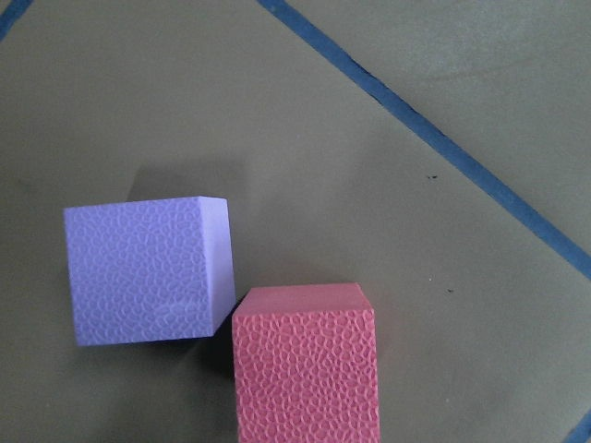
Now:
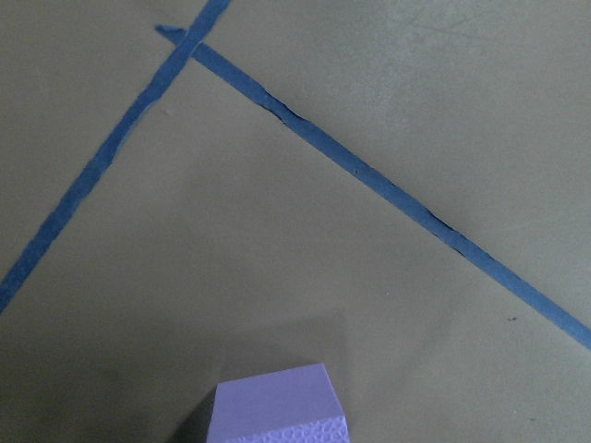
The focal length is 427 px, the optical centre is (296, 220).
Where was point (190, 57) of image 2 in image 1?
out of view
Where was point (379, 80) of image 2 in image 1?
out of view
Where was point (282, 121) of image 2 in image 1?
out of view
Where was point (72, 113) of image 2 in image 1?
out of view
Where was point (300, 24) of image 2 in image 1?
out of view
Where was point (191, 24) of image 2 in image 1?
out of view
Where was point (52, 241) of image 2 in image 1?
out of view
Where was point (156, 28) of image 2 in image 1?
out of view
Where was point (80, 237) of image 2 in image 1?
out of view
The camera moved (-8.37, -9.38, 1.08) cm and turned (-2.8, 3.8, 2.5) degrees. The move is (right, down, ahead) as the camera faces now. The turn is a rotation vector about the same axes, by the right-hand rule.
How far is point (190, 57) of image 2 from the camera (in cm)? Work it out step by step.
Match in image 1: out of view, so can't triangulate
Depth by eye ≈ 21.4 cm
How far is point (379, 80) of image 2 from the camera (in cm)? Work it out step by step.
Match in image 1: out of view, so can't triangulate
Depth by eye ≈ 21.9 cm
